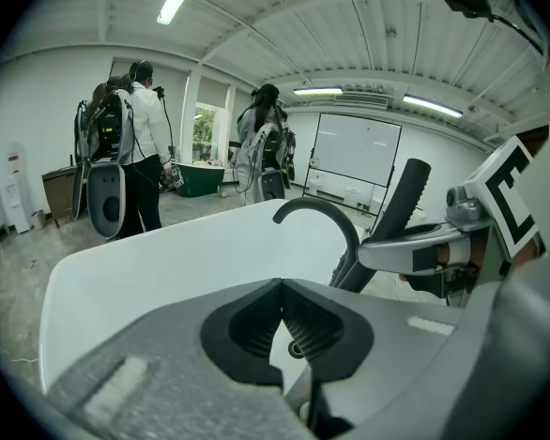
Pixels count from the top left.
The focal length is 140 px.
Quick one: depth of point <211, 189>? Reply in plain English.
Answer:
From the viewpoint of this photo, point <211, 189> is 262.9 centimeters away.
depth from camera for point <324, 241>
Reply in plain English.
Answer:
Measured from the camera, point <324, 241> is 100.6 centimeters away.
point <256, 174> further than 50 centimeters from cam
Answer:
Yep.
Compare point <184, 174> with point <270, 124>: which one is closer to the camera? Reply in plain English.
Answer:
Point <184, 174> and point <270, 124> differ in depth, and the closer of them is point <270, 124>.
